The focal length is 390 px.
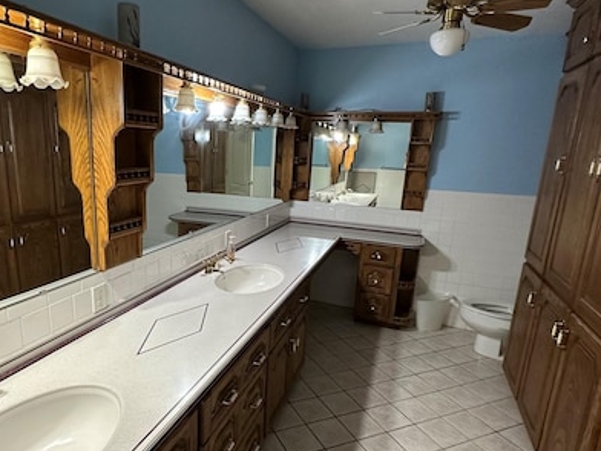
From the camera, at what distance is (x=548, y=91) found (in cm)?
330

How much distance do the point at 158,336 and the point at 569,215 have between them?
2.02 meters

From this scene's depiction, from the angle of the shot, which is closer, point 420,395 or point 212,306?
point 212,306

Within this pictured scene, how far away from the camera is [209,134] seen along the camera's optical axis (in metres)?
2.41

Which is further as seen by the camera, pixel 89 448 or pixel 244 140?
pixel 244 140

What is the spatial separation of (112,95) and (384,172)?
2.72 m

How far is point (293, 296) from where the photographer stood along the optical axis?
2054 mm

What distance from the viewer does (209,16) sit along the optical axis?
2.14m

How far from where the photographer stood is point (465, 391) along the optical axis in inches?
109

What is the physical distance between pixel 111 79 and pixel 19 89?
0.29m

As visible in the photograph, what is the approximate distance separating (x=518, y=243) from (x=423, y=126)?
1.23 m

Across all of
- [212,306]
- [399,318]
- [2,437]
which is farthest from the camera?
[399,318]

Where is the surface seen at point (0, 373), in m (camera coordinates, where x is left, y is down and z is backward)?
(0.91, 0.45, -1.01)

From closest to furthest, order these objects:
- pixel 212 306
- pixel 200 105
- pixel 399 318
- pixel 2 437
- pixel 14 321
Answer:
pixel 2 437
pixel 14 321
pixel 212 306
pixel 200 105
pixel 399 318

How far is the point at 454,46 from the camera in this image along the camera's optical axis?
1.92 m

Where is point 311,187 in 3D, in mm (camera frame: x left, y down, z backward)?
(-67, -354, -3752)

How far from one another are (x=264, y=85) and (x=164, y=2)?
4.30 ft

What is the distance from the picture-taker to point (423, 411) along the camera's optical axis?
2.49 m

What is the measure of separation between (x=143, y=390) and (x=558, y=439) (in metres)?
1.89

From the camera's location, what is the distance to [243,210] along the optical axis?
287cm

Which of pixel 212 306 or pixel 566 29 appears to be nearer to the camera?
pixel 212 306

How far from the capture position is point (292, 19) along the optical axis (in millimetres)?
2869

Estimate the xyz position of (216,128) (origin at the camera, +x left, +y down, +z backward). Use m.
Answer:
(0.56, -0.63, -2.47)
